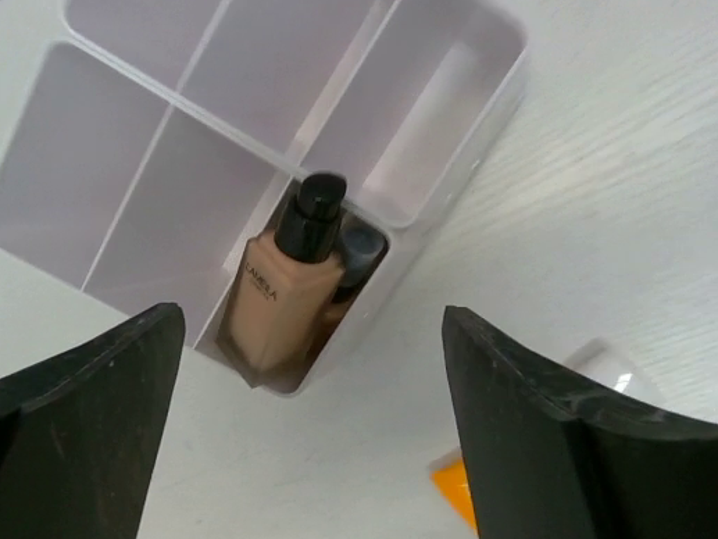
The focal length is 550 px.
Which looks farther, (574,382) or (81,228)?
(81,228)

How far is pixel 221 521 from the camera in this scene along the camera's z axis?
355mm

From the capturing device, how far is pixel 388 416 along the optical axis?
1.029 feet

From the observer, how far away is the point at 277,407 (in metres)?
0.335

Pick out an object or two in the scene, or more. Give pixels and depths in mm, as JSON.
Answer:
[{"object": "dark cap", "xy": [309, 221], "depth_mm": 206}, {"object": "white four-compartment box", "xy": [245, 43], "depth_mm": 222}]

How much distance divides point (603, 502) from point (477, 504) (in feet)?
0.194

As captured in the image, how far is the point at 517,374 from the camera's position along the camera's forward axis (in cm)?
9.6

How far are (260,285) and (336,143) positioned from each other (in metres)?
0.068

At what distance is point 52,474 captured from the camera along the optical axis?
0.269 feet

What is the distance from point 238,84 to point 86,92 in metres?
0.064

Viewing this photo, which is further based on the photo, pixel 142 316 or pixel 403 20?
pixel 403 20

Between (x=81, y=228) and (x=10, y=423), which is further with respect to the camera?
(x=81, y=228)

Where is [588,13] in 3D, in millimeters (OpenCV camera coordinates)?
(111, -124, 265)

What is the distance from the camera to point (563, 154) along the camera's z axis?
10.80 inches

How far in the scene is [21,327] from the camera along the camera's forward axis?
398mm

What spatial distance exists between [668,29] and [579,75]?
42 mm

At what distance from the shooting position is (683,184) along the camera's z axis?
0.851 feet

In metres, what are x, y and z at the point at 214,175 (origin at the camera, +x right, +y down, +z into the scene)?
(-0.071, -0.046, 0.262)
